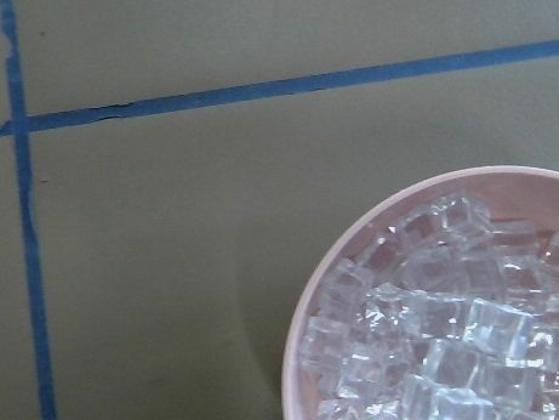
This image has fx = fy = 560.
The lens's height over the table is 0.36 meters.
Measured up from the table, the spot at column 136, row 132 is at 0.00 meters.
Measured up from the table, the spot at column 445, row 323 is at 0.06 meters.
